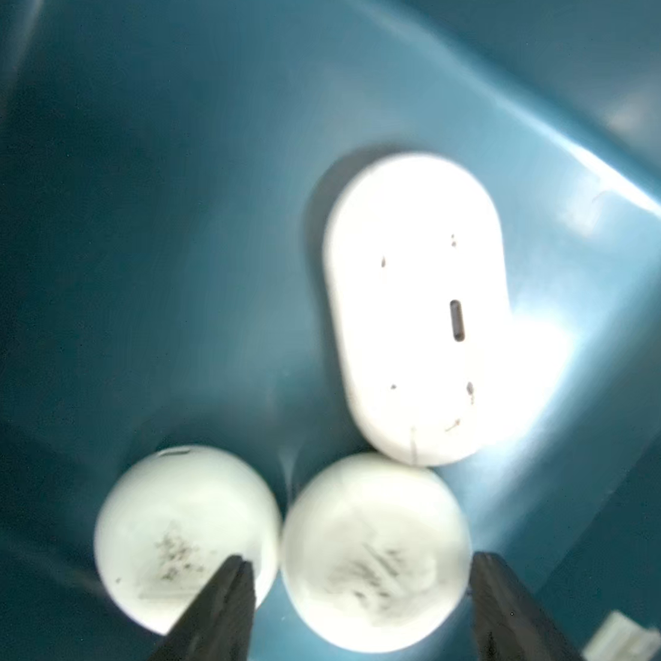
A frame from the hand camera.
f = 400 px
how much further forward from the jaw tips to the pulled-out bottom drawer @ (160,265)
(in cm) Roughly is fine.
=> It's 4 cm.
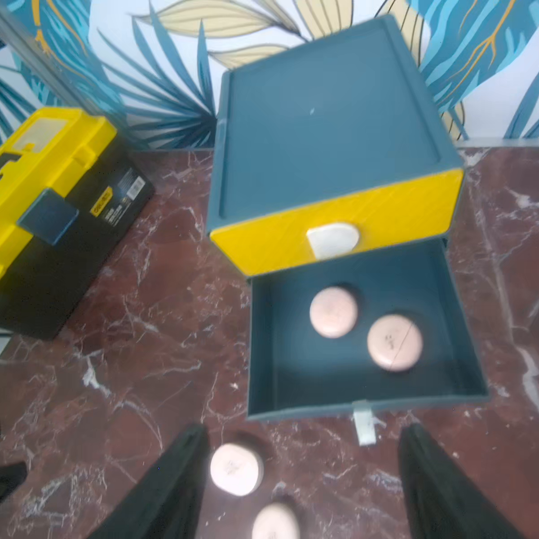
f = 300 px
how much further forward from the jaw tips to the drawer @ (291,368)
(in cm) Roughly is fine.
=> It's 17 cm.
